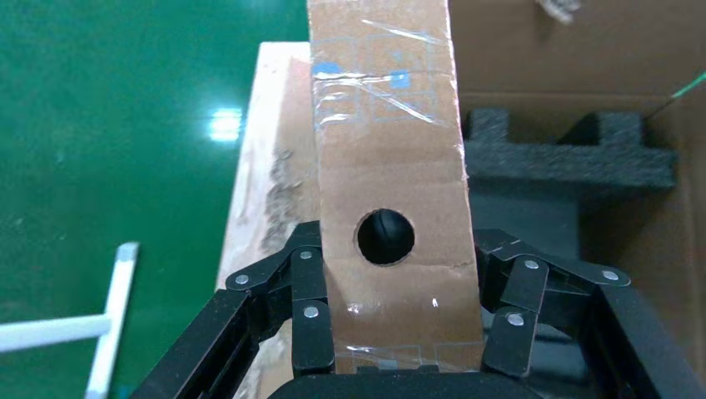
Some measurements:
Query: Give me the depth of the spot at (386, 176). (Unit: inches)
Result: 4.9 inches.
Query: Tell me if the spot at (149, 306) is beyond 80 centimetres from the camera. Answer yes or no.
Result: No.
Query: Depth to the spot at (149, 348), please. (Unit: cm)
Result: 47.3 centimetres.
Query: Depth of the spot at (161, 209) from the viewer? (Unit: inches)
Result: 19.6 inches.
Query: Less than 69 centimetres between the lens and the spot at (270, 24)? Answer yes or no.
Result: Yes.
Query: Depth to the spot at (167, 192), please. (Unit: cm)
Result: 50.0 centimetres.
